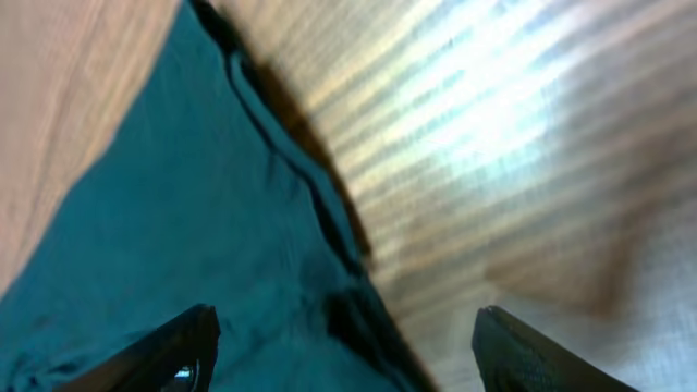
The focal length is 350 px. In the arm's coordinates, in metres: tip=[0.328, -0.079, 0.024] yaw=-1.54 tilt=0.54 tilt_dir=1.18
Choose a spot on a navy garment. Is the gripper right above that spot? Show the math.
Navy garment: pixel (197, 216)
Where the gripper would land: (393, 273)
Gap right in the image ≈ -0.101 m
Gap up in the image ≈ 0.007 m
Image right, in the arm's axes = (cos(yaw), sin(yaw)) = (cos(-1.54), sin(-1.54)) = (0.031, -1.000)
Image up, in the arm's axes = (-sin(yaw), cos(yaw)) = (1.000, 0.031)
Move = gap right * image right + gap up * image up = -0.101 * (0.031, -1.000) + 0.007 * (1.000, 0.031) = (0.004, 0.101) m
Goal = tip + move = (0.328, -0.079) + (0.004, 0.101) = (0.332, 0.022) m
Distance to move = sqrt(0.004^2 + 0.101^2) = 0.101 m
Lined up (within 0.02 m)? 0.101 >= 0.02, so no
